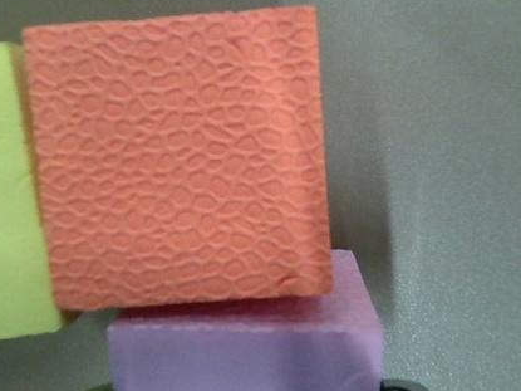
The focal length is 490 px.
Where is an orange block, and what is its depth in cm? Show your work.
Pixel: (180, 127)
Endpoints: (39, 169), (323, 149)
Apparent size = sqrt((323 - 39)^2 + (169 - 149)^2) = 285 px
Real size: about 6.0 cm
Distance from the camera = focal length * real size / apparent size = 490 * 6.0 / 285 = 10.3 cm
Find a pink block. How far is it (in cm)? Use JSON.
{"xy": [260, 386], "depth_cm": 10.3}
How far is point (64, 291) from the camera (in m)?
0.104
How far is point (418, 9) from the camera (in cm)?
15.8
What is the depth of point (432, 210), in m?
0.163
